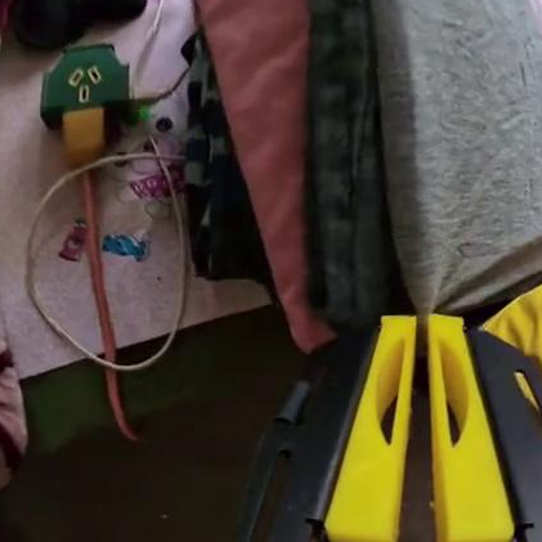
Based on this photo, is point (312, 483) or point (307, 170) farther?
point (307, 170)

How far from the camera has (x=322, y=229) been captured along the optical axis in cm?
17.9

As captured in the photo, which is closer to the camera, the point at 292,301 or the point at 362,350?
the point at 362,350

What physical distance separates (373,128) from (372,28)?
0.050m

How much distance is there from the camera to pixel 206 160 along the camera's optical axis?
30.1 centimetres

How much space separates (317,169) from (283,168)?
2.8 cm

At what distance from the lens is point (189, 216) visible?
0.319 m

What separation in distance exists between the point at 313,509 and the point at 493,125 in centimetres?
21.4

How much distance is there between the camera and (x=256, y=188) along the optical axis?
0.683 ft

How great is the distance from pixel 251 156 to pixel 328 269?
0.081 metres

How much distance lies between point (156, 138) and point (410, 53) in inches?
11.55

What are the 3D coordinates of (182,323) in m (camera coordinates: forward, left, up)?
(0.370, 0.091, -0.050)

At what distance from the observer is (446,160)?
155 millimetres

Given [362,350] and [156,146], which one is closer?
[362,350]

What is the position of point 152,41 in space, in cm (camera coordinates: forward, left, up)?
(37.2, 14.9, 25.1)

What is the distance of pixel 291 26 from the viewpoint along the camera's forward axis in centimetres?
18.8

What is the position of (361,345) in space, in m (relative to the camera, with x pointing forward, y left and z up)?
(0.103, -0.026, -0.022)

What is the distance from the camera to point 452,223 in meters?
0.159

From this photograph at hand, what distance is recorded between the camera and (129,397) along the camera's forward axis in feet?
1.162

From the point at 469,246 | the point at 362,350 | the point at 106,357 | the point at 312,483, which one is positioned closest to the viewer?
the point at 312,483

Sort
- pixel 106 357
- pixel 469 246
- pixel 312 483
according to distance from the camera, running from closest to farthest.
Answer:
pixel 312 483
pixel 469 246
pixel 106 357

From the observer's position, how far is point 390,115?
150 millimetres

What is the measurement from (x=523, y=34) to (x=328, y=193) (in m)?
0.213
